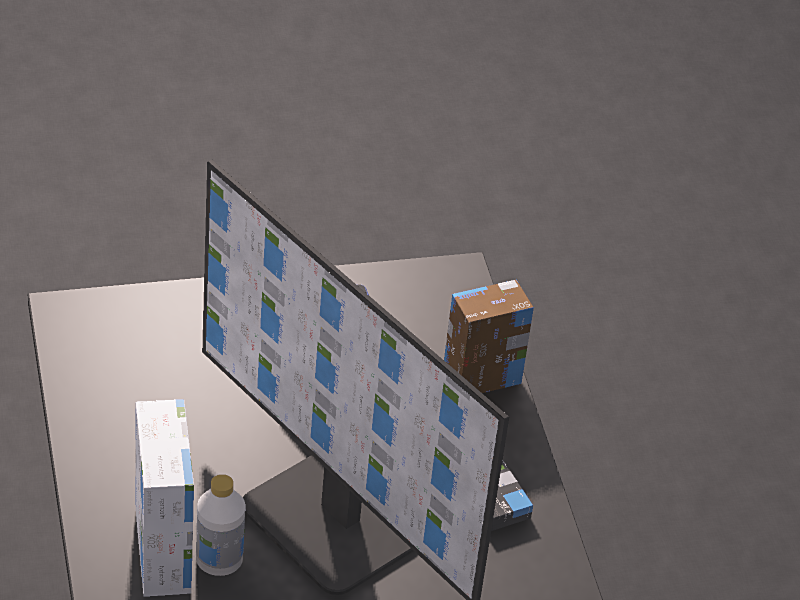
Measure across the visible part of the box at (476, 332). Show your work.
Real size ≈ 11.7 cm
Edge pixels: (448, 329), (527, 340)
Size in pixels = √((527 - 448)² + (340 - 329)²) = 80 px
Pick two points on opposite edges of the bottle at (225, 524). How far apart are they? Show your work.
Real size ≈ 6.3 cm
Edge pixels: (197, 524), (244, 525)
Size in pixels = √((244 - 197)² + (525 - 524)²) = 47 px
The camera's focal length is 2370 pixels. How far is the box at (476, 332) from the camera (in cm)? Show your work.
Distance from the camera = focal length × real size / size in pixels = 2370 × 11.7 / 80 = 346.6 cm
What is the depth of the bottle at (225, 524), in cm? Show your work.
Distance from the camera = focal length × real size / size in pixels = 2370 × 6.3 / 47 = 317.7 cm
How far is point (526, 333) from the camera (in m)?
3.47
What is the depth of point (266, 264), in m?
3.14
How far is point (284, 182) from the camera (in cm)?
495.7
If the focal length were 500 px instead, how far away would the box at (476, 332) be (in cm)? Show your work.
Distance from the camera = focal length × real size / size in pixels = 500 × 11.7 / 80 = 73.1 cm
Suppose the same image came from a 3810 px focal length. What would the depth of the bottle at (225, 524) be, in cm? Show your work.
Distance from the camera = focal length × real size / size in pixels = 3810 × 6.3 / 47 = 510.7 cm
